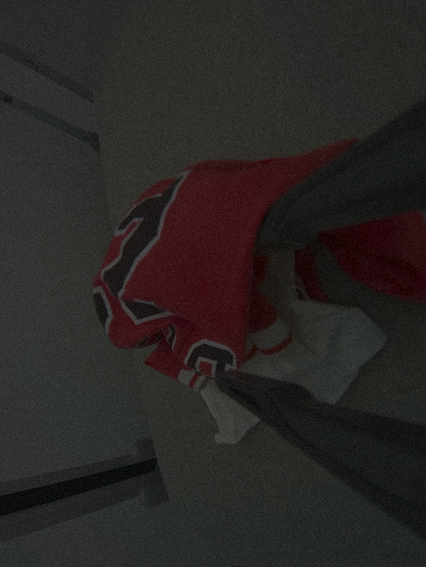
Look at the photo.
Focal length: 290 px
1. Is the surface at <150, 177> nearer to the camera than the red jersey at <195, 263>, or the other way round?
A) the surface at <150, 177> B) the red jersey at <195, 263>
B
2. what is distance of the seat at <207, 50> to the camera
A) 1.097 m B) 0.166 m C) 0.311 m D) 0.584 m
C
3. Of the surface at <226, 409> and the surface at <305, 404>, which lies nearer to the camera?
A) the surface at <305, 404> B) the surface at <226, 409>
A
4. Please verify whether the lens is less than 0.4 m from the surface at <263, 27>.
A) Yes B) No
A
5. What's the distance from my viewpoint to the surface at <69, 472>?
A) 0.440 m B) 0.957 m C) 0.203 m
A
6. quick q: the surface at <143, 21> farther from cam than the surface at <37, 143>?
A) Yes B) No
B
